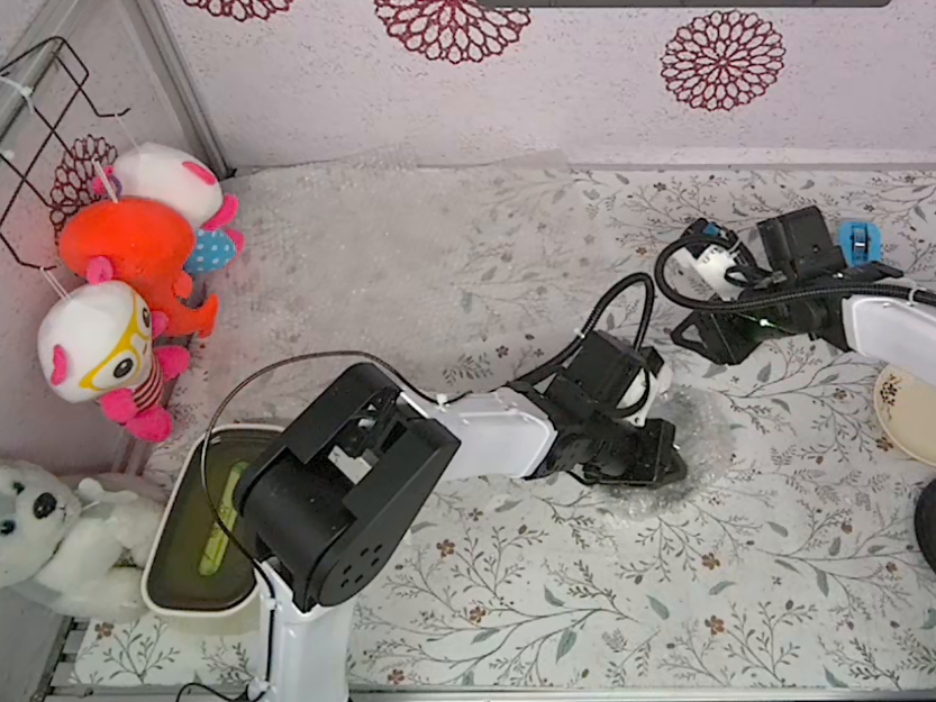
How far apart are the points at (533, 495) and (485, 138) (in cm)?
55.3
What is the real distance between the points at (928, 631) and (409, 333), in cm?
66.3
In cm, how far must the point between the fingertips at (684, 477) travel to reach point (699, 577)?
10.5
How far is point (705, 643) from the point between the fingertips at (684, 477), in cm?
16.8
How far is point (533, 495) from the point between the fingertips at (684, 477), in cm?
16.9
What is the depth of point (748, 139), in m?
1.26
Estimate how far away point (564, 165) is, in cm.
125.5
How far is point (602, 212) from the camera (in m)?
1.20
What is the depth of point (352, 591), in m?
0.53
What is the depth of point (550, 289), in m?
1.11
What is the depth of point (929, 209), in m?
1.20
